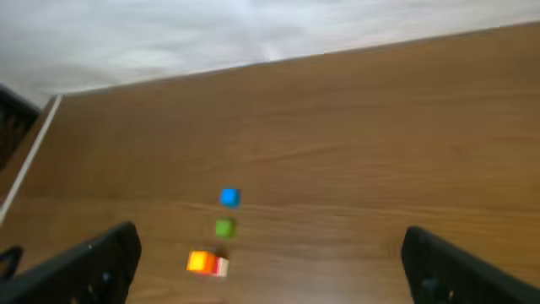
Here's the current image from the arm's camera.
In the pointing direction, the distance still to close between the jaws and the green cube at (224,223) is 29 centimetres.
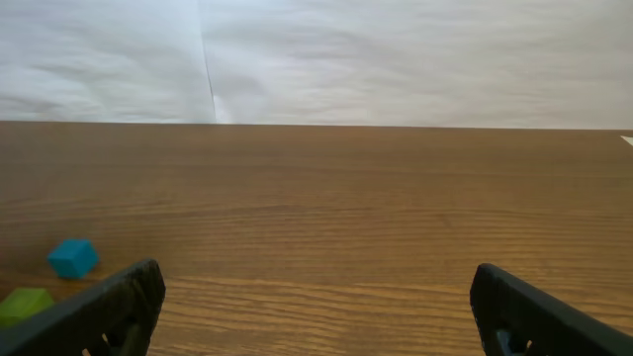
In the pointing direction, the distance still to close between the jaws and the blue cube at (73,258) is 16 centimetres.
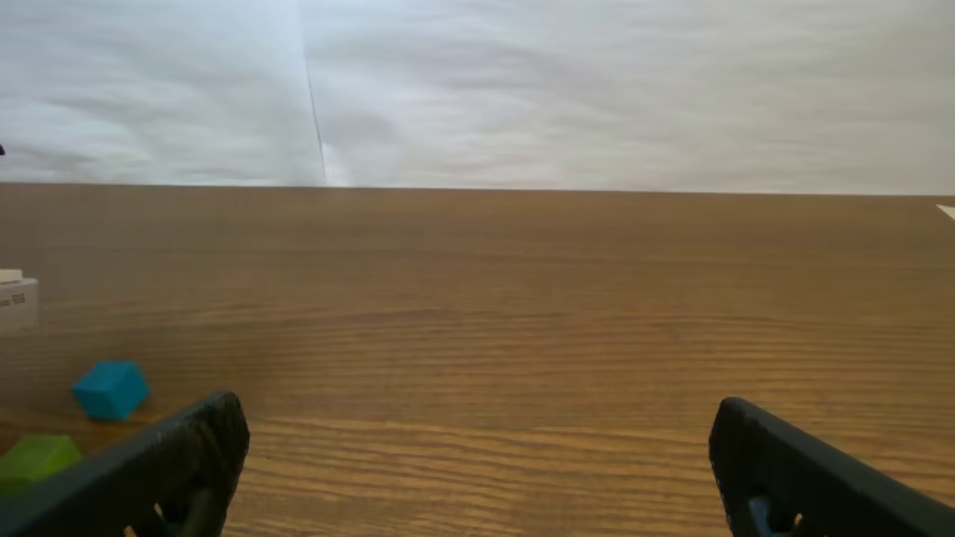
In the pointing direction, the distance still to close between the jaws and the green cube at (41,454) is 11 centimetres.
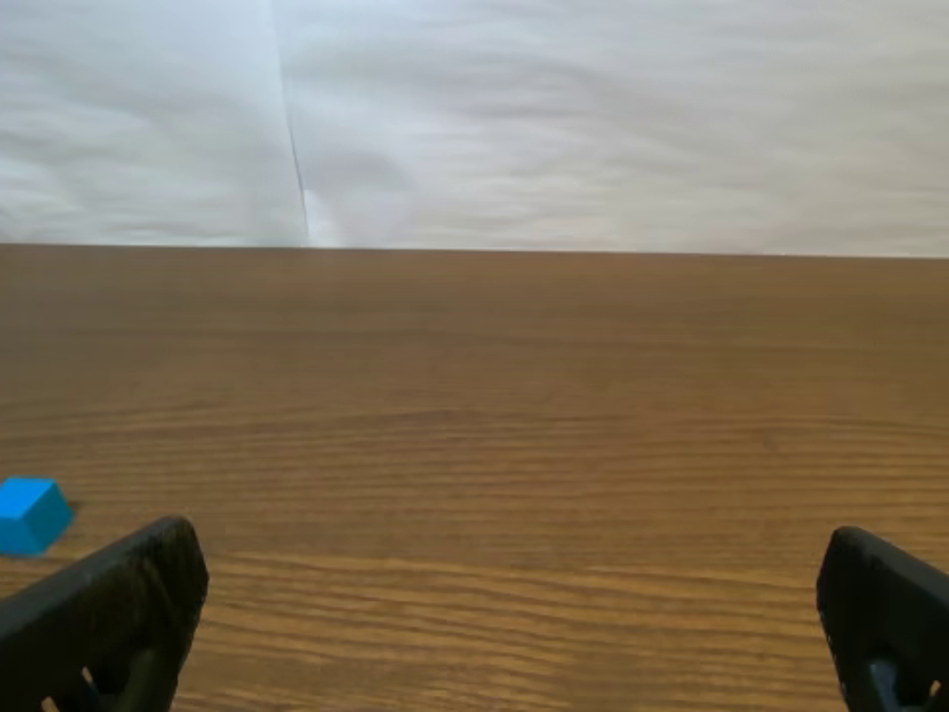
In the pointing direction, the distance still to close between the jaws and the blue cube is 16 centimetres.
